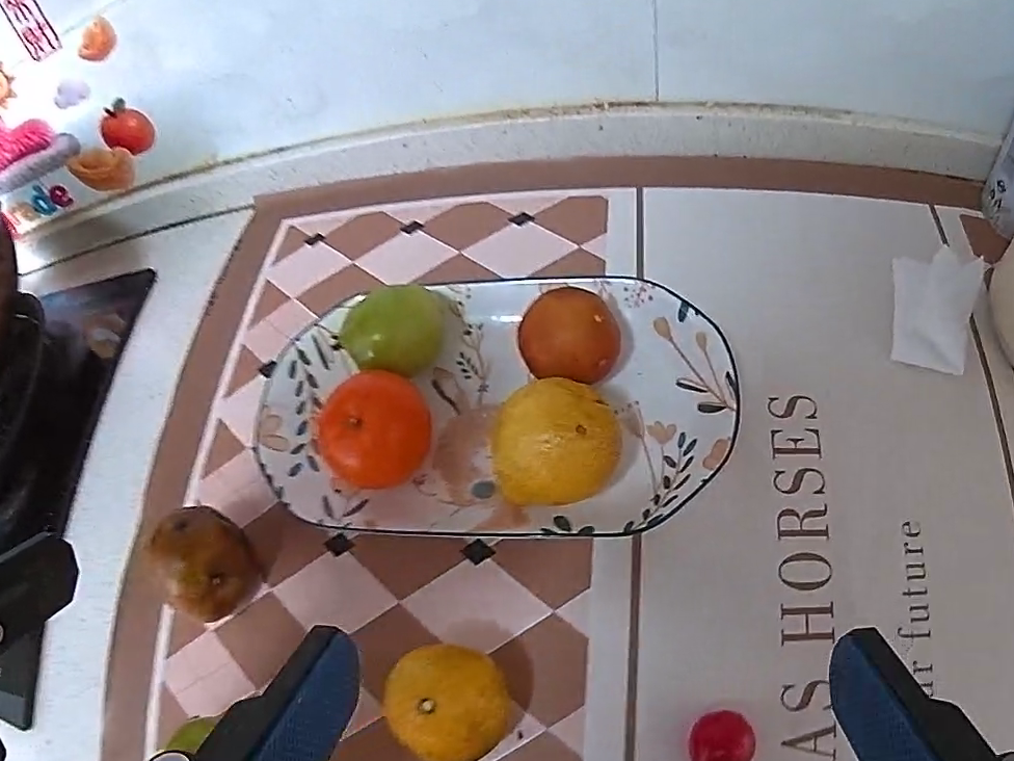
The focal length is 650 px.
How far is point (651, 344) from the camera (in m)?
0.362
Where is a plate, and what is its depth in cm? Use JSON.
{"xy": [674, 387], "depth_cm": 35.1}
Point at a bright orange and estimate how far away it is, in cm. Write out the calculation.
Location: (374, 429)
Opposite edges: (334, 472), (417, 389)
Size in pixels = sqrt((417 - 334)^2 + (472 - 389)^2) = 117 px
Physical size ≈ 6.0 cm
Depth = focal length * physical size / size in pixels = 650 * 6.0 / 117 = 33.3 cm
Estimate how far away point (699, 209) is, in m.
0.420
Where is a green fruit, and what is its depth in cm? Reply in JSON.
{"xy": [397, 331], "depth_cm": 33.1}
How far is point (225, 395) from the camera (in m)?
0.390
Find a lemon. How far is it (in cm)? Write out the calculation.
Location: (558, 429)
Opposite edges: (491, 441), (620, 441)
Size in pixels = 620 - 491 = 129 px
Physical size ≈ 5.9 cm
Depth = focal length * physical size / size in pixels = 650 * 5.9 / 129 = 29.7 cm
